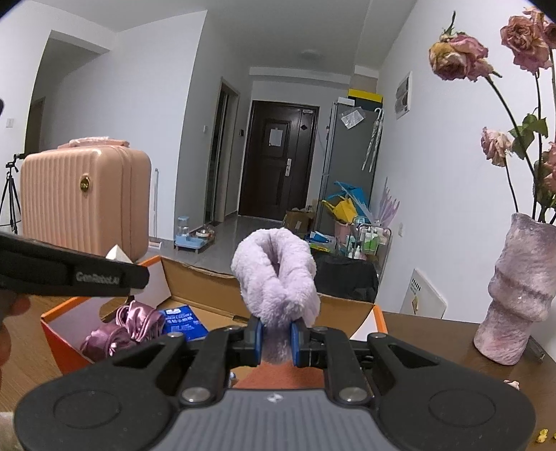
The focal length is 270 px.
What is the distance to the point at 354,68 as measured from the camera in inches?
123.10

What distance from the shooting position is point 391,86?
224.5cm

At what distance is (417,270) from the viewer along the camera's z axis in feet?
4.059

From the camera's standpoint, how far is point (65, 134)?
267.9cm

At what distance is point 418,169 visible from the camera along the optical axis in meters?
1.459

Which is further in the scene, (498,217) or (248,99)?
(248,99)

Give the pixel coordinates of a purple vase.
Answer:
(519, 292)

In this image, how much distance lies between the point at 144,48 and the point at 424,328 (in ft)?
11.574

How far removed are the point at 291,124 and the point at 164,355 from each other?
4.805 m

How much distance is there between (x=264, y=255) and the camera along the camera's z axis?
155mm

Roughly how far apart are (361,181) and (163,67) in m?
2.528

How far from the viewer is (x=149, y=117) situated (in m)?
2.504

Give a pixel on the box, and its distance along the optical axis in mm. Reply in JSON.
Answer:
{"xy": [347, 310], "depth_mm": 334}

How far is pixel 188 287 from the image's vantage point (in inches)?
15.15

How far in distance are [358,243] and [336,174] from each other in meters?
1.157

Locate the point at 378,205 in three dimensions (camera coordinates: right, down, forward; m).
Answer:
(0.930, -0.201, 2.353)

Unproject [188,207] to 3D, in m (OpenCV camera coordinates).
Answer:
(-1.044, -0.227, 3.030)

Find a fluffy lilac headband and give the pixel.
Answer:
[275,270]

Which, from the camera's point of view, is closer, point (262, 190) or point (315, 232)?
point (315, 232)

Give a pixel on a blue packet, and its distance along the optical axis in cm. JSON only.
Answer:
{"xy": [183, 323], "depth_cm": 29.8}
